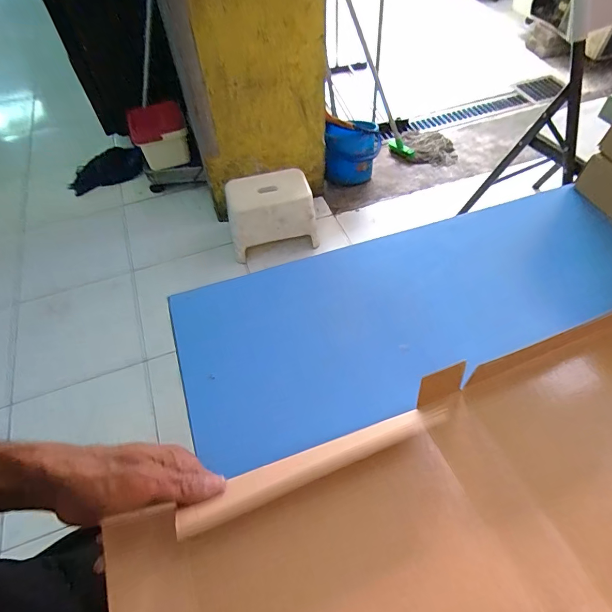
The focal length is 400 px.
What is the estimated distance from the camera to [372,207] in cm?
170.2

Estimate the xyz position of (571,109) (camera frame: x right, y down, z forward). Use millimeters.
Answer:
(693, -514, 1047)

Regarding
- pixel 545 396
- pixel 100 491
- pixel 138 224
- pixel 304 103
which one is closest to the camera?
pixel 100 491

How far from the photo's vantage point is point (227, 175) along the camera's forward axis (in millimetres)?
1522

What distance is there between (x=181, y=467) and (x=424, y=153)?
2041 millimetres

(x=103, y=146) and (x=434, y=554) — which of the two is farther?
(x=103, y=146)

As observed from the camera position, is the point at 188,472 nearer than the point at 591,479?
Yes

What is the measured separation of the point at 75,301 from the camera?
1491 millimetres

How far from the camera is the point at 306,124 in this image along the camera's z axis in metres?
1.38

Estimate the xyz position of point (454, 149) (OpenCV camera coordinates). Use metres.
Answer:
(0.738, -0.781, 1.996)

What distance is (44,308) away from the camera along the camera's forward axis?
149.2 cm

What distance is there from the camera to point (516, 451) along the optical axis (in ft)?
1.14

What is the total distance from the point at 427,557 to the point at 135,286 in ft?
4.72

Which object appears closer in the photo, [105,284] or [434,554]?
[434,554]

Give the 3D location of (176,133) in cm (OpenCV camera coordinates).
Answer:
(-52.7, -70.2, 163.1)

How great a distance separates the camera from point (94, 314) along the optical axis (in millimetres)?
1458

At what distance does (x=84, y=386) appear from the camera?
1.30 meters

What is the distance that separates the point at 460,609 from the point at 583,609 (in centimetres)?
8.7

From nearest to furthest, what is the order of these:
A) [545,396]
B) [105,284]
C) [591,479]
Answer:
1. [591,479]
2. [545,396]
3. [105,284]

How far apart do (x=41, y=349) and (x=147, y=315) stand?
0.38 metres

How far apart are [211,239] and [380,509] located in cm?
142.1

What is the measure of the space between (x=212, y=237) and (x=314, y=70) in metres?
0.70

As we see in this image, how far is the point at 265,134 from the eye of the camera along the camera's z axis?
1.35 meters
